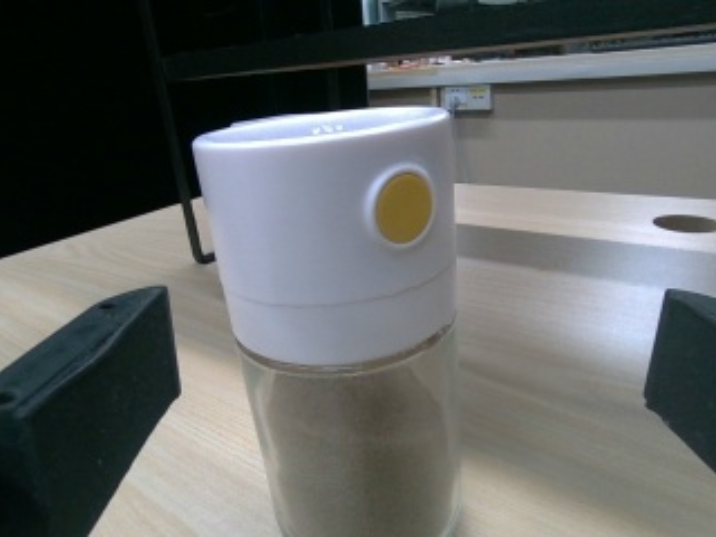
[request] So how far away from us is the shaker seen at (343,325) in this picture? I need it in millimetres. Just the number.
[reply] 98
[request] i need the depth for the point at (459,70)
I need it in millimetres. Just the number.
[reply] 1625
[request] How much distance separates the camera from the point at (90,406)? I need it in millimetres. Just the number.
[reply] 67
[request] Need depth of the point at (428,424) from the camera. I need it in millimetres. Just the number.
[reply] 119
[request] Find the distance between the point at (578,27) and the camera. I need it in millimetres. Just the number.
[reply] 217
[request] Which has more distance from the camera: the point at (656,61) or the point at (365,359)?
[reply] point at (656,61)
